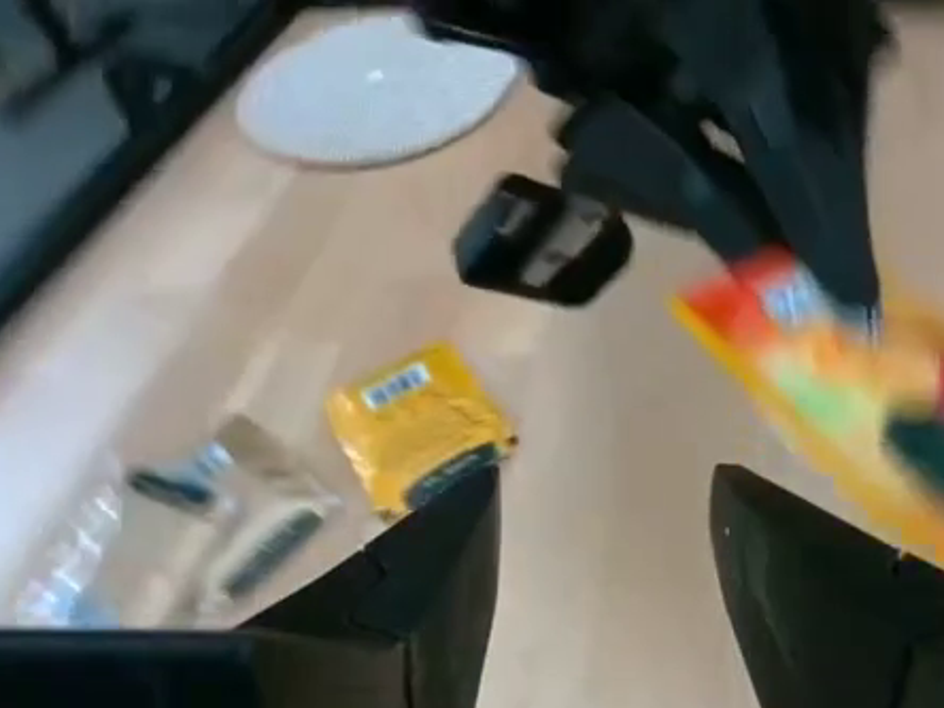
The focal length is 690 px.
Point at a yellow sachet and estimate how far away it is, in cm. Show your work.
Position in the image: (415, 432)
Endpoints: (348, 464), (483, 391)
Span in the image = √((483 - 348)² + (464 - 391)²) = 153 px
Real span ≈ 6.6 cm
Distance = focal length × real span / span in the image = 690 × 6.6 / 153 = 29.8 cm
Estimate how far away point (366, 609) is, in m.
0.062
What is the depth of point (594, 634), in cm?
23.9
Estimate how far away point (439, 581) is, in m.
0.073
